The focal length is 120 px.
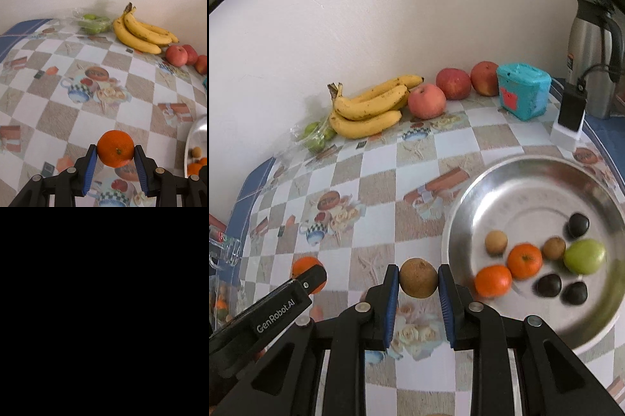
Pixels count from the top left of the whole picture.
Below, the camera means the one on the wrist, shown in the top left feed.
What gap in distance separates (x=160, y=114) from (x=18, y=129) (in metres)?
0.284

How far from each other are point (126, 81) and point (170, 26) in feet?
1.047

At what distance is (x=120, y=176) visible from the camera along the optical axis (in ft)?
0.533

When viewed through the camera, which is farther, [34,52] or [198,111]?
[34,52]

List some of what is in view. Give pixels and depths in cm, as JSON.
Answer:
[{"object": "checkered tablecloth", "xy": [58, 115], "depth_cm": 20.4}, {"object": "orange", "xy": [115, 148], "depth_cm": 10.3}]

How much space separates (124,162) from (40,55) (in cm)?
32.0

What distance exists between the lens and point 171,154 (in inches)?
7.37

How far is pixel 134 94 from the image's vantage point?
0.243 metres

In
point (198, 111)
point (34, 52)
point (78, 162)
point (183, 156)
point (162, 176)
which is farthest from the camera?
point (34, 52)

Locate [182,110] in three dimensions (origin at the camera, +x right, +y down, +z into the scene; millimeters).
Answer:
(185, 12, 239)

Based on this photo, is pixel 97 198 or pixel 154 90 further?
pixel 154 90

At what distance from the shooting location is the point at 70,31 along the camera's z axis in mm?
350

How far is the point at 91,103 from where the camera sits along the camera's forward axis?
0.223 meters

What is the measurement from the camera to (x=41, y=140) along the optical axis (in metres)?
0.178

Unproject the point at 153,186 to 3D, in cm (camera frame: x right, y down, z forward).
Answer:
(3.2, 5.4, 6.0)

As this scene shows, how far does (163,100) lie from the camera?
0.802 ft

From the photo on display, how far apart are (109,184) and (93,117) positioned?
11.6cm

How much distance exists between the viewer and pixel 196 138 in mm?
206
